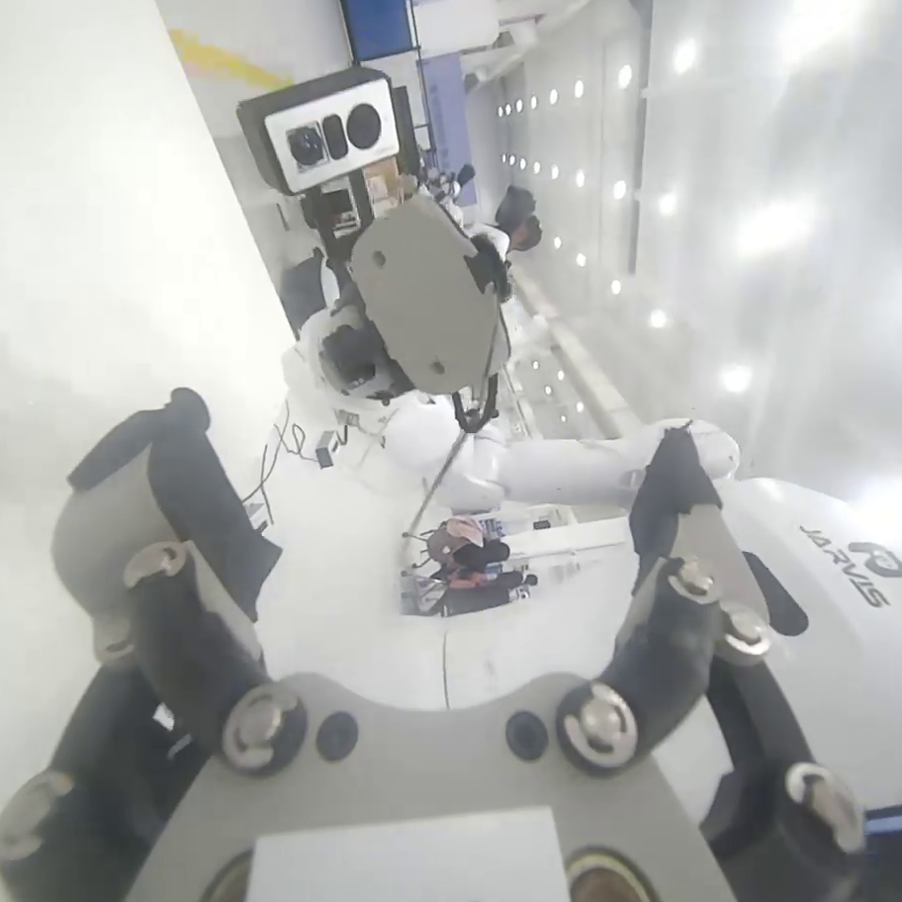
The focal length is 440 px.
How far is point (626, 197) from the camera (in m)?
5.42
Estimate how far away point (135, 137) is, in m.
0.45
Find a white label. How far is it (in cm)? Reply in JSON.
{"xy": [479, 880], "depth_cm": 4.4}
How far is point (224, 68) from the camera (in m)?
2.14
